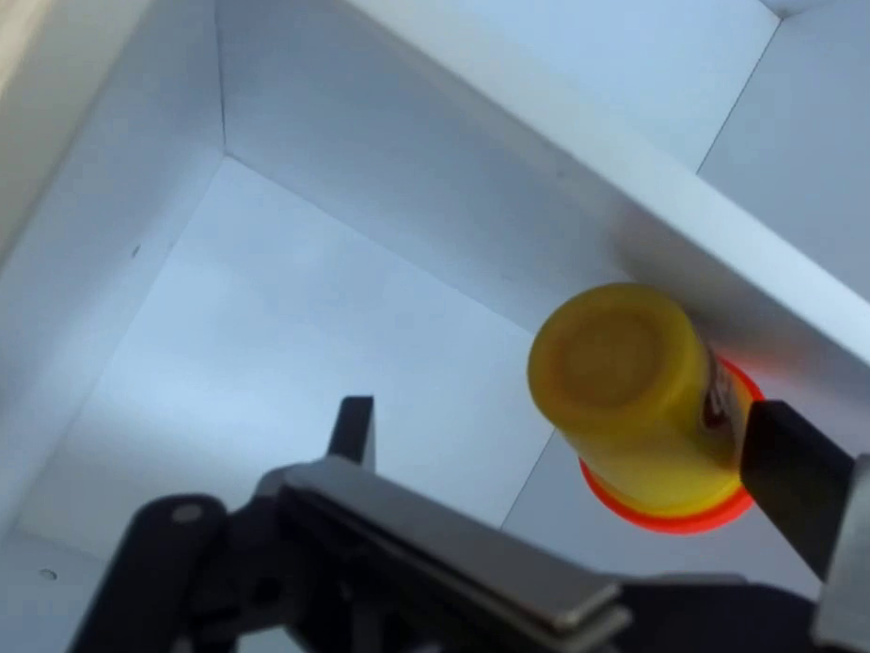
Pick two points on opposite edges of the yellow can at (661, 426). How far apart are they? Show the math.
True size ~ 6.9 cm
Edge pixels: (554, 312), (741, 511)
Size in pixels = sqrt((741 - 554)**2 + (511 - 312)**2) = 273 px
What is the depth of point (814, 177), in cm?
32.7
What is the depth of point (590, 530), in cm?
34.5
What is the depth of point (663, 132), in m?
0.408
